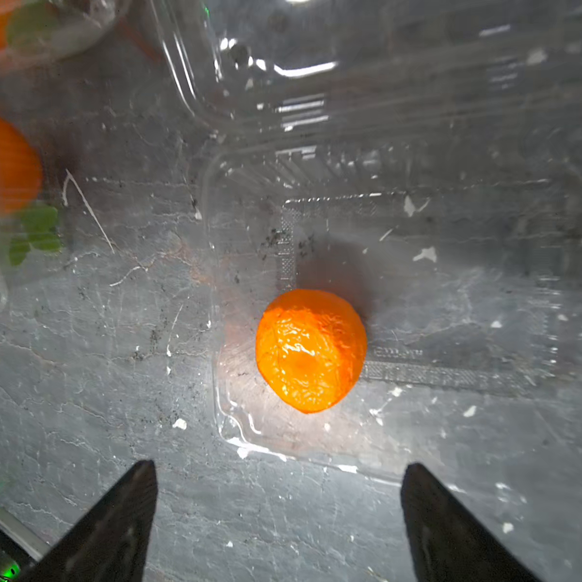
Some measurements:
Query: Fingers open to 2.2cm. Is the orange located at (311, 342) too wide for them?
Result: yes
Query: Which 3D move takes the orange located at (311, 342) to the lid located at (288, 65), stated as camera left/right, up/down and forward/back distances? Give it in centimetres.
Result: 1.0cm to the left, 13.6cm up, 2.5cm forward
